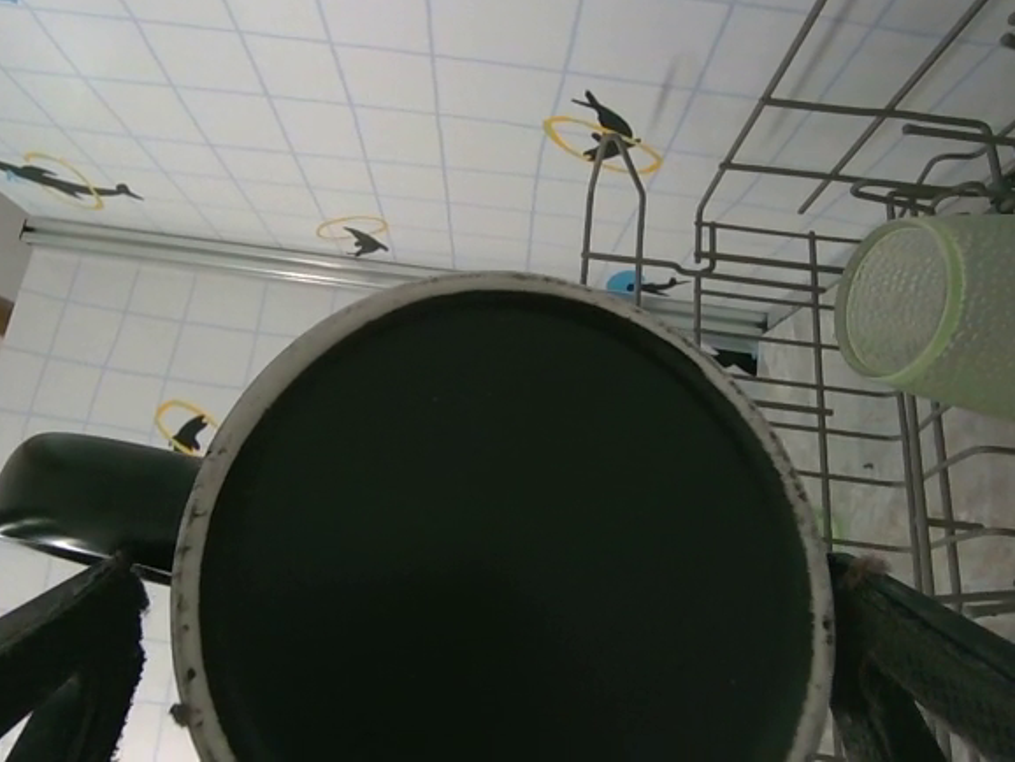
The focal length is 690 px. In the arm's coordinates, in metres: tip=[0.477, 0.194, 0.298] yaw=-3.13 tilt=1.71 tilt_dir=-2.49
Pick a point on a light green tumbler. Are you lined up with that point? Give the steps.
Light green tumbler: pixel (928, 288)
Going straight down, the gripper lands at: (474, 592)
Error right in the image: about 0.128 m
Error up in the image: about 0.086 m
Image right, in the arm's axes = (cos(yaw), sin(yaw)) = (cos(-3.13), sin(-3.13)) = (-1.000, -0.012)
Image up, in the arm's axes = (-sin(yaw), cos(yaw)) = (0.012, -1.000)
Move = error right * image right + error up * image up = 0.128 * (-1.000, -0.012) + 0.086 * (0.012, -1.000) = (-0.127, -0.088) m
Target = tip + move = (0.477, 0.194) + (-0.127, -0.088) = (0.350, 0.106) m
Length of the move = sqrt((-0.127)^2 + (-0.088)^2) = 0.155 m
Lined up (within 0.02 m)? 0.155 >= 0.02, so no
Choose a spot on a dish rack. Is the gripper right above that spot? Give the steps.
Dish rack: pixel (907, 476)
Going straight down, the gripper lands at: (474, 592)
Error right in the image: about 0.157 m
Error up in the image: about 0.316 m
Image right, in the arm's axes = (cos(yaw), sin(yaw)) = (cos(-3.13), sin(-3.13)) = (-1.000, -0.012)
Image up, in the arm's axes = (-sin(yaw), cos(yaw)) = (0.012, -1.000)
Move = error right * image right + error up * image up = 0.157 * (-1.000, -0.012) + 0.316 * (0.012, -1.000) = (-0.153, -0.318) m
Target = tip + move = (0.477, 0.194) + (-0.153, -0.318) = (0.324, -0.124) m
Length of the move = sqrt((-0.153)^2 + (-0.318)^2) = 0.353 m
Lined up (within 0.02 m)? 0.353 >= 0.02, so no
